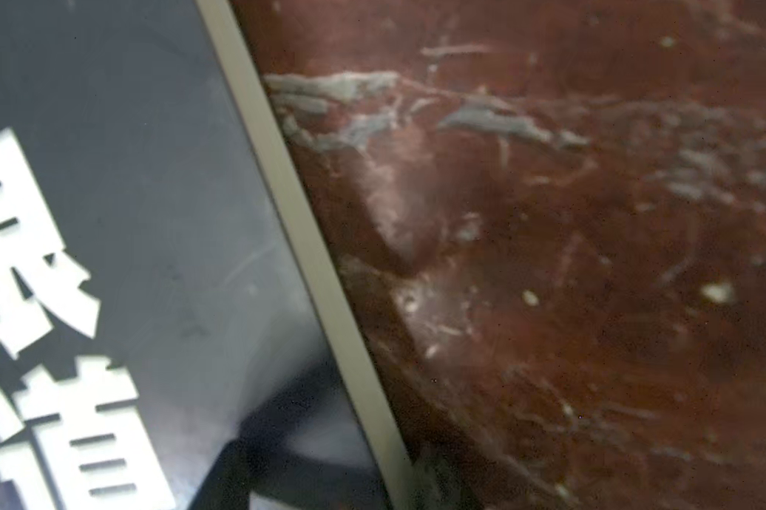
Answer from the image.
To face the dark portrait book head-on, the hand should translate 47 millimetres left and 14 millimetres up.
